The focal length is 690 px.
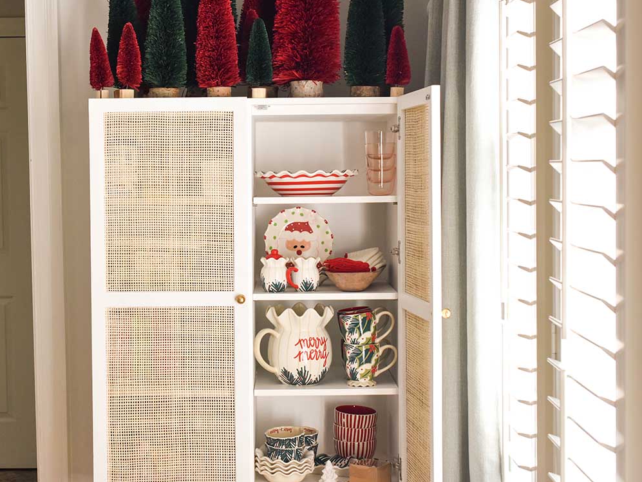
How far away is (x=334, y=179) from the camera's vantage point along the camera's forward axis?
216cm

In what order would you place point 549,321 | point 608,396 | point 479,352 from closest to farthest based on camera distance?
point 608,396
point 549,321
point 479,352

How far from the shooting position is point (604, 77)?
3.52 ft

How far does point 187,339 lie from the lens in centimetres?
205

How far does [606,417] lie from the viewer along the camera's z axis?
1208 mm

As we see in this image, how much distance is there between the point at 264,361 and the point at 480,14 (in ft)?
4.10

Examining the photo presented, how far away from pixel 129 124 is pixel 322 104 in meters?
0.57

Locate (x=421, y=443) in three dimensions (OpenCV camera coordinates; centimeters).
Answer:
(28, 57, 193)

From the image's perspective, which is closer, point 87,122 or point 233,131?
point 233,131

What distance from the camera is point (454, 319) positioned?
1958 mm

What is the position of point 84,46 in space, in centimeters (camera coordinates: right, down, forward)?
(-84, -69, 244)

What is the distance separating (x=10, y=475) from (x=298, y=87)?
2.40 metres

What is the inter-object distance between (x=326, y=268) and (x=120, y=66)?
0.88 meters

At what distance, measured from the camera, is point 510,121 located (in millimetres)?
1758

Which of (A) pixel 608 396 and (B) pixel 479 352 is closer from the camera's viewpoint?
(A) pixel 608 396

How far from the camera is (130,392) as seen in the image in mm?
2049

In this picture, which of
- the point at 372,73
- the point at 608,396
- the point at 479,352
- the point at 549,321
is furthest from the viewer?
the point at 372,73

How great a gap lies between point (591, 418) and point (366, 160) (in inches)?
47.6

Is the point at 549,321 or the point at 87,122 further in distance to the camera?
the point at 87,122

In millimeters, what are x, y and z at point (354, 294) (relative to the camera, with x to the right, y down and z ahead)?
(103, 164, 2119)

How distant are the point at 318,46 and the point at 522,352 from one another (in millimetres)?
1092

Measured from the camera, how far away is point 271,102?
2.08 metres

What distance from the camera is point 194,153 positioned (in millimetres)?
2020
